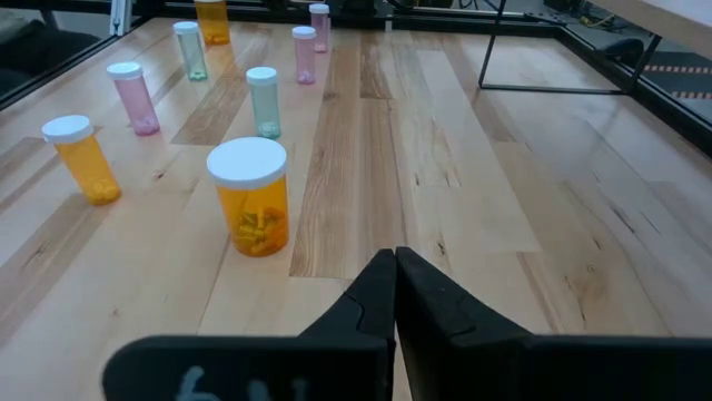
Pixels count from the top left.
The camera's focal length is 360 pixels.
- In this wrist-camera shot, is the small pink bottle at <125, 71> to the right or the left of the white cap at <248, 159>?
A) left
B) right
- A
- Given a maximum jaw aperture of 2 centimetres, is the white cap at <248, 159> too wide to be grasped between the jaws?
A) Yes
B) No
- A
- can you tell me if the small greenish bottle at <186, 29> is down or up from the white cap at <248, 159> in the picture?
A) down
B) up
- B
